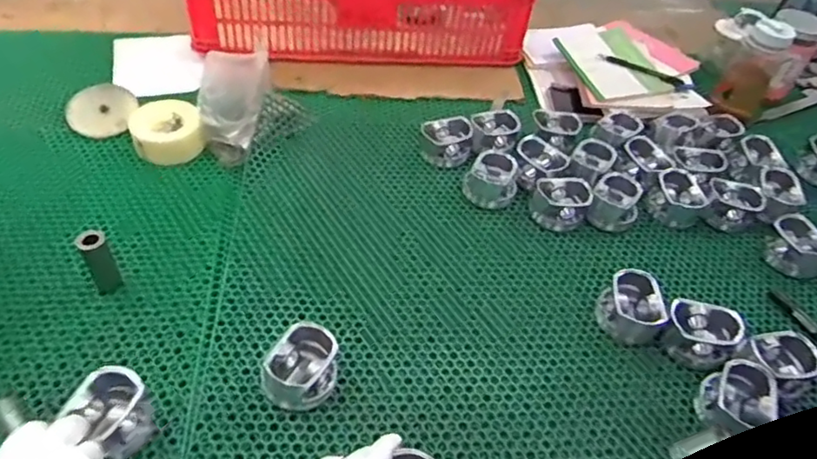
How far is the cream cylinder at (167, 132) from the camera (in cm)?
84.4
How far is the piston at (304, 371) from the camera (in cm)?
59.8
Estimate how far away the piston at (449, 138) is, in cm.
88.2
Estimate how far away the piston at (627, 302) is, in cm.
69.1
